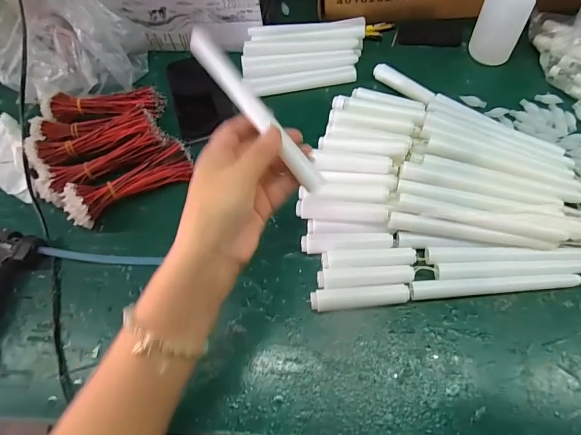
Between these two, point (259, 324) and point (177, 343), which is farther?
point (259, 324)

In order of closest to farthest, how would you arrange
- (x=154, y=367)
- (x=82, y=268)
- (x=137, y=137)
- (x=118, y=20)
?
(x=154, y=367), (x=82, y=268), (x=137, y=137), (x=118, y=20)

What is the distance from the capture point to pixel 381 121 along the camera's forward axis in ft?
1.296

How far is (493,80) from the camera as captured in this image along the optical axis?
477mm

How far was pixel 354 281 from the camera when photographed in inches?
13.48

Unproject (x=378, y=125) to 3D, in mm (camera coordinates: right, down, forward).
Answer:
(93, -97, 394)

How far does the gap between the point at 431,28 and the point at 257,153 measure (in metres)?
0.414

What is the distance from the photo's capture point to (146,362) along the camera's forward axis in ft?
0.775

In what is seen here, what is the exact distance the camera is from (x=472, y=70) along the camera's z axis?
49.0 centimetres

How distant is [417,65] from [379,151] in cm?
21.2

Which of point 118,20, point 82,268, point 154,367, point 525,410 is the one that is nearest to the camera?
point 154,367

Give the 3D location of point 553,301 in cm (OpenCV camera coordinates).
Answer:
(23.9, 7.7, 32.8)

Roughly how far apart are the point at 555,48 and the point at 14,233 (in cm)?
66.2

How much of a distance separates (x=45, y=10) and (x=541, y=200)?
0.597m

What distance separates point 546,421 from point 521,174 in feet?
0.723

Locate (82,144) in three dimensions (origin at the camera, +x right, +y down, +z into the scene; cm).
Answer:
(-24.6, -8.5, 44.5)

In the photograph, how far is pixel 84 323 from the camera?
361 millimetres

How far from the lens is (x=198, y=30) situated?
0.286 meters

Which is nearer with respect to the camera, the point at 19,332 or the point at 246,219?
the point at 246,219

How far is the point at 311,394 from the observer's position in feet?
1.013

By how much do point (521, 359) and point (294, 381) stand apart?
7.68 inches

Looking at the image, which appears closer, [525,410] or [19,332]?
[525,410]

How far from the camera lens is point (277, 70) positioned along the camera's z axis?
19.91 inches
